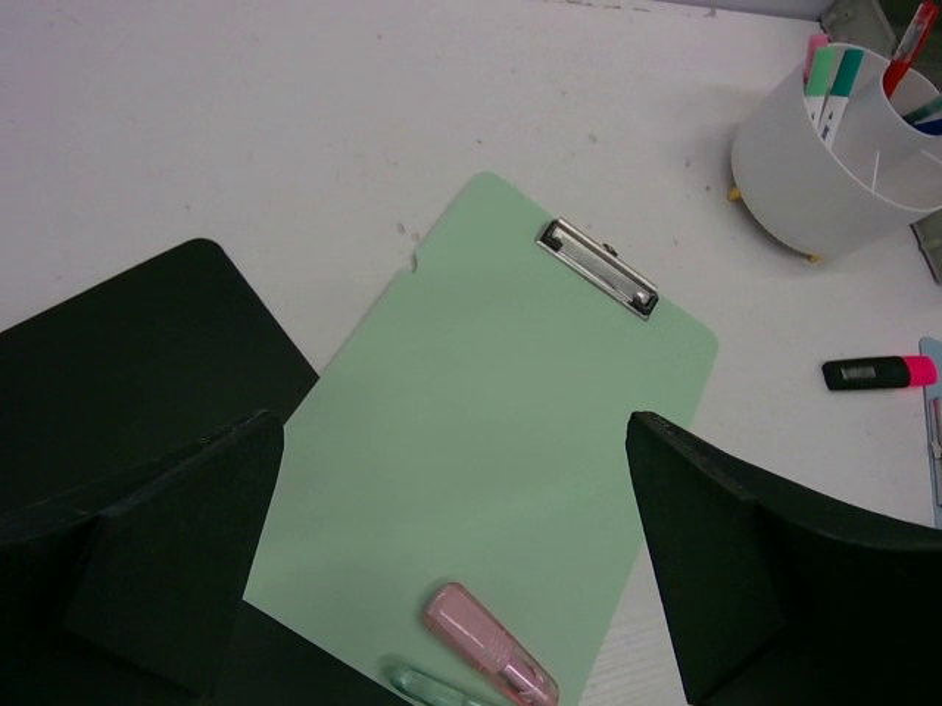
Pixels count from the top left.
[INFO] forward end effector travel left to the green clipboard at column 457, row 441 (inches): 3.8
